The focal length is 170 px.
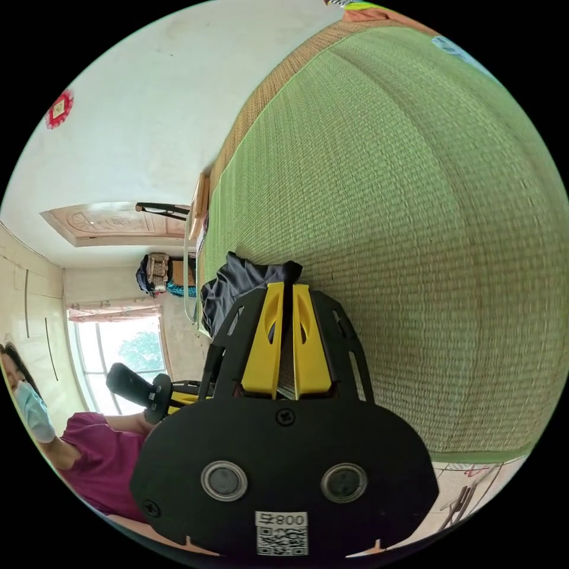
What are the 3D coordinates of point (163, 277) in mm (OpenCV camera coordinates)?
(-2160, -190, 2396)

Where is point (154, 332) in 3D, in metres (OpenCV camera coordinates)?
(-3.097, 1.018, 3.051)

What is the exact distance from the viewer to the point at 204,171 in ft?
3.32

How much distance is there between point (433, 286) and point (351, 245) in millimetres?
113

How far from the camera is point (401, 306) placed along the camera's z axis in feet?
0.51

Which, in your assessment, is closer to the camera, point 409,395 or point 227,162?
point 409,395

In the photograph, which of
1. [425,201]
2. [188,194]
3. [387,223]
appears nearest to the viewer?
[425,201]

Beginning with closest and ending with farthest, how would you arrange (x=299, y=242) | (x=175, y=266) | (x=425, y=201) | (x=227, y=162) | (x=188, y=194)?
(x=425, y=201) → (x=299, y=242) → (x=227, y=162) → (x=188, y=194) → (x=175, y=266)

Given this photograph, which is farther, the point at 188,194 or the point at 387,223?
the point at 188,194

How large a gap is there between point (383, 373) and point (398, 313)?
0.07 meters

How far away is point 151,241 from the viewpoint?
6.804 ft

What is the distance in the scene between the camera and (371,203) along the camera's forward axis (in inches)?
7.04

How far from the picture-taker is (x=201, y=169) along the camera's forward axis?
38.43 inches

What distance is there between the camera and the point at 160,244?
2.17 meters

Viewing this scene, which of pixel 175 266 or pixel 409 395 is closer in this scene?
pixel 409 395

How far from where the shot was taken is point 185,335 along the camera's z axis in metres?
3.37

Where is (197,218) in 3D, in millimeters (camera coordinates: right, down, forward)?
(-625, -479, 979)

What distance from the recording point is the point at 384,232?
0.551ft

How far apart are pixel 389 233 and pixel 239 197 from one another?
52.7 cm

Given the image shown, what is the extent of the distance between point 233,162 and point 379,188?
0.71 metres

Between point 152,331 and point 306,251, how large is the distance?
4320 mm

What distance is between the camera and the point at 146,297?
2868 millimetres

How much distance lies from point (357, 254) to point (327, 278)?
0.06 metres
